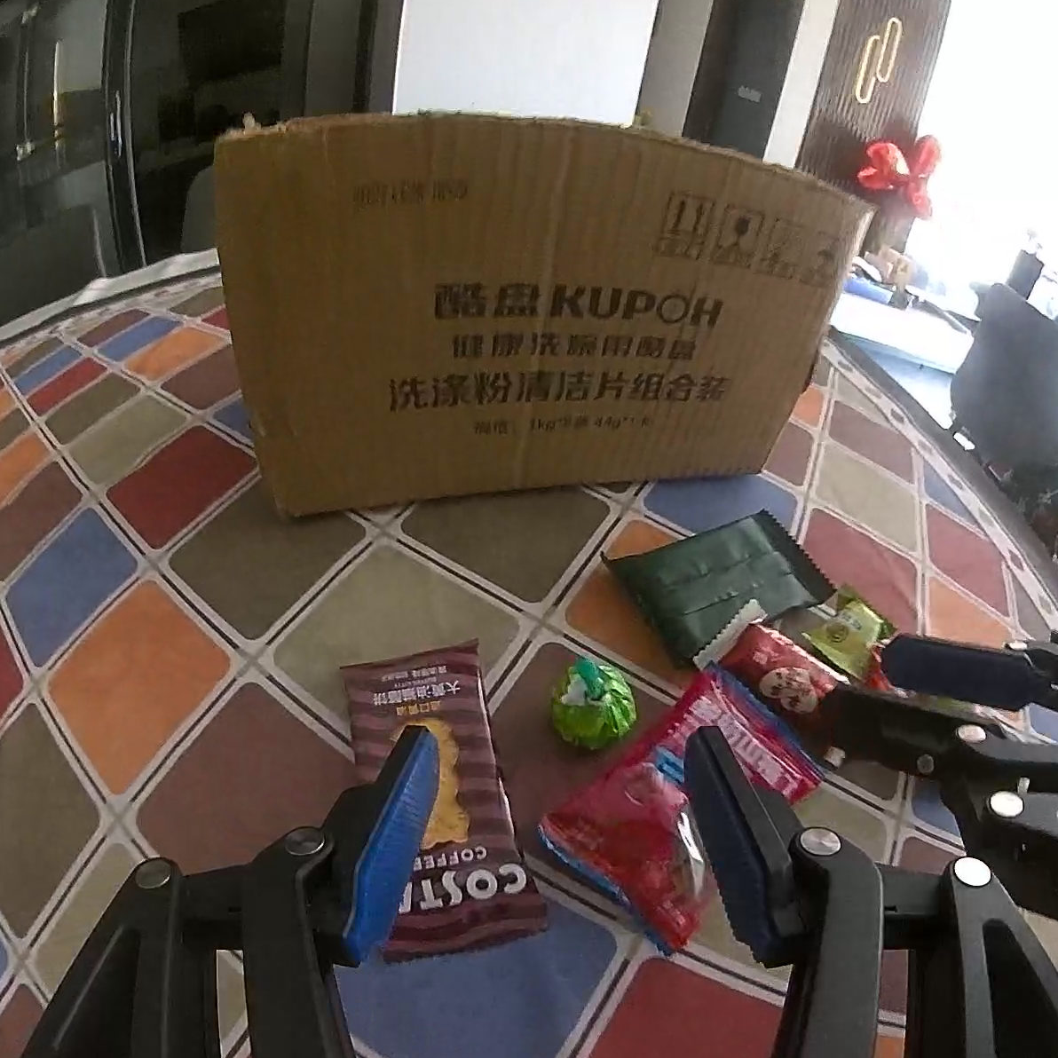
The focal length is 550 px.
First claim: the brown Costa coffee packet at 471,894 is nearer the camera than the dark green packet at 689,585. Second claim: the dark green packet at 689,585 is nearer the camera than the brown Costa coffee packet at 471,894. Which is true, the second claim or the first claim?
A) the second claim B) the first claim
B
If the items were listed from top to bottom as they appear in the image, would the dark green packet at 689,585 come after the brown Costa coffee packet at 471,894?
A) yes B) no
B
If columns are counted from the image's left edge, is the brown Costa coffee packet at 471,894's column number minus the dark green packet at 689,585's positive or negative?
A) negative B) positive
A
Which side border of the image, left or right, has less space between it and the dark green packet at 689,585?
A) right B) left
A
